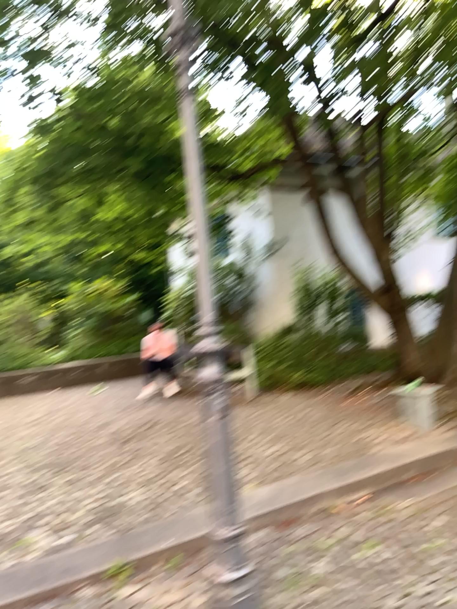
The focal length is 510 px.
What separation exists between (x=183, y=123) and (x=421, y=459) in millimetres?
3658

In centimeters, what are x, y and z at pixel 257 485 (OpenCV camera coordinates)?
(22, 140, 380)

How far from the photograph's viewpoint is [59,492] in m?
3.82

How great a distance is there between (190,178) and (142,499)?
2.44 meters

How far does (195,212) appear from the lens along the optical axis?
7.17 feet

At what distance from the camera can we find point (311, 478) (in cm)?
391

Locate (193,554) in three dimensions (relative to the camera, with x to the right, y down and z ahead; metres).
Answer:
(-0.20, 1.45, 2.88)

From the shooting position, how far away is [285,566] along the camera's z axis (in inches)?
107

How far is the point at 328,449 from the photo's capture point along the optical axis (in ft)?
15.0

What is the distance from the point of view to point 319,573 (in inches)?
104

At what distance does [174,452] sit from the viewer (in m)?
4.66

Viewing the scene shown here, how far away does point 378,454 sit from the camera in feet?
14.5

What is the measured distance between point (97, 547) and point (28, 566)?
1.23 ft

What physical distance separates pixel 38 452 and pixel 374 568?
11.4ft

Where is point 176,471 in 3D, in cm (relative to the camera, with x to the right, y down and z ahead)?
(-42, 141, 414)

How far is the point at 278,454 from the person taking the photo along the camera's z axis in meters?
4.50
